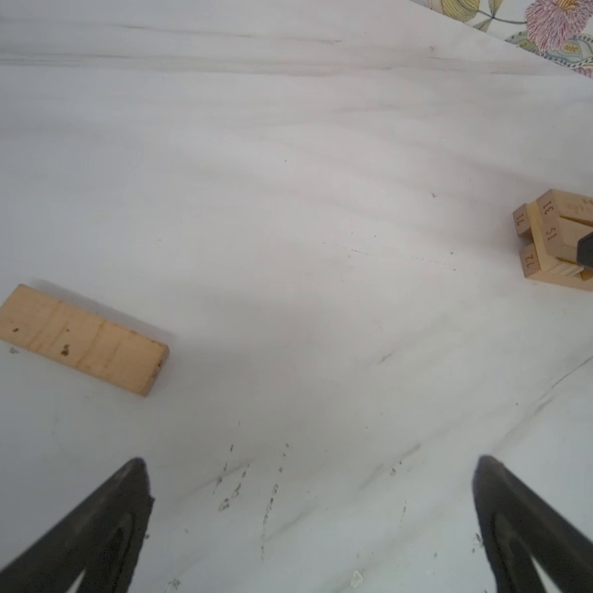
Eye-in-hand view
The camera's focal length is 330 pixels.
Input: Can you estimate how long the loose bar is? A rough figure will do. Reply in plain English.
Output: Approximately 8 centimetres.
